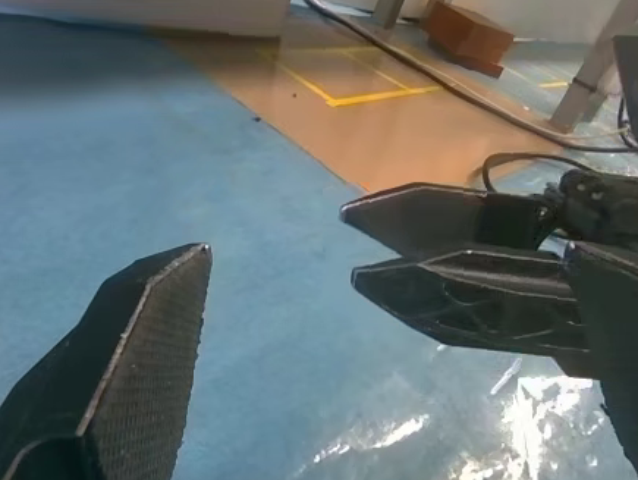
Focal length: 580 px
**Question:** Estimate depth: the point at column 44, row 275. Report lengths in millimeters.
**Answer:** Maybe 273 mm.

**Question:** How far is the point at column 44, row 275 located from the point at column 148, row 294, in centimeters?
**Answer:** About 22.0 cm, straight-line.

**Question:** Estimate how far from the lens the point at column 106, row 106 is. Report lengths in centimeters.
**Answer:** It's about 43.0 cm away.

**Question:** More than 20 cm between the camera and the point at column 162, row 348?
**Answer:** No

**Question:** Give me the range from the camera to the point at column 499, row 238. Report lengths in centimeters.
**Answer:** The camera is 20.3 cm from the point at column 499, row 238.

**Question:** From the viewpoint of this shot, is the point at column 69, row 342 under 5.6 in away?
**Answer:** Yes

